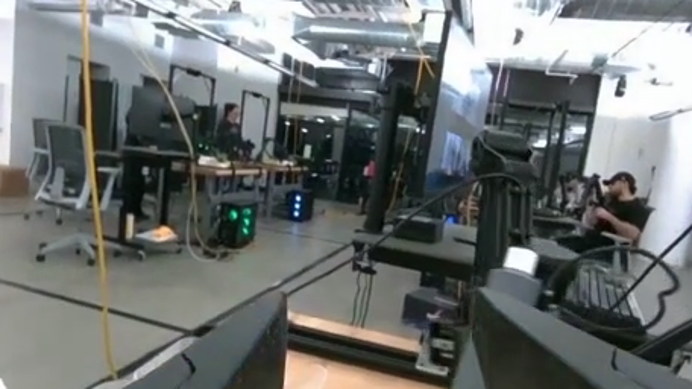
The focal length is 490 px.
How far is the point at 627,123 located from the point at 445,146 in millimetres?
5382

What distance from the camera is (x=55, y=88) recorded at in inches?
248.38

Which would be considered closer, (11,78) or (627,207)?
(627,207)

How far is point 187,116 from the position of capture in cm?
470.5

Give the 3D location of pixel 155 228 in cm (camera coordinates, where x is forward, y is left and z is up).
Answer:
(485.0, 191.2, -34.5)

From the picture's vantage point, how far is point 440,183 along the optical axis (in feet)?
4.32

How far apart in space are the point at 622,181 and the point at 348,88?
326.6 cm

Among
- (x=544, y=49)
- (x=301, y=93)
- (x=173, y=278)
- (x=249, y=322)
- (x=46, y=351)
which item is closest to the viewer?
(x=249, y=322)

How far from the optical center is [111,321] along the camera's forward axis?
2947mm

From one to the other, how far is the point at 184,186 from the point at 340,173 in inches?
78.18

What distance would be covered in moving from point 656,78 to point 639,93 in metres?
0.24

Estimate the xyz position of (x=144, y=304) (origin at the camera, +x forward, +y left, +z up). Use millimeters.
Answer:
(3310, 1390, -761)

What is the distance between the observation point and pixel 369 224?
1.32 m

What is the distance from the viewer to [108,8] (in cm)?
588.1

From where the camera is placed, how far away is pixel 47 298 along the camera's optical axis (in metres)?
3.14

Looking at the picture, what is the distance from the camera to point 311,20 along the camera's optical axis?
236.66 inches

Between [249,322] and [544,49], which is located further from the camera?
[544,49]

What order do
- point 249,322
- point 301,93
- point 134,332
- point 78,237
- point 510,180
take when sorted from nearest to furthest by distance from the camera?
point 249,322, point 510,180, point 134,332, point 78,237, point 301,93

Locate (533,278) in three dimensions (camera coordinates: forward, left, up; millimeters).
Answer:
(541, -205, -93)

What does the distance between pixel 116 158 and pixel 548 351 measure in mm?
4763

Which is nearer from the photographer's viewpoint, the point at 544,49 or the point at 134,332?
the point at 134,332

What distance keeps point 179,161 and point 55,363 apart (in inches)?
104.63

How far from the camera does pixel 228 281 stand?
13.424 ft
